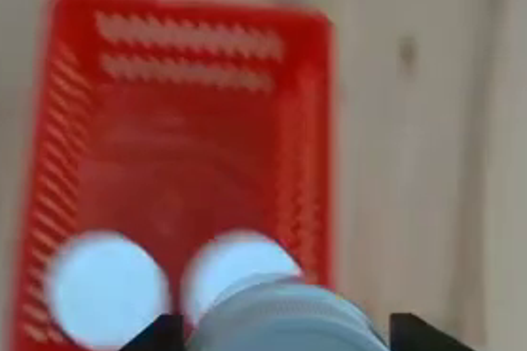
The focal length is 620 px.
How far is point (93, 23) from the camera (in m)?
0.256
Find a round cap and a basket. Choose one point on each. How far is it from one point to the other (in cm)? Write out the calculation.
Round cap: at (107, 285), depth: about 20.2 cm
Basket: at (182, 152), depth: about 28.6 cm
Offset across the image: about 5.9 cm
Depth offset = 28.6 - 20.2 = 8.4 cm
Total distance = sqrt(offset across the image^2 + depth offset^2) = sqrt(5.9^2 + 8.4^2) = 10.3 cm
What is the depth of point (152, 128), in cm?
28.7
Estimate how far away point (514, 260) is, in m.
0.300
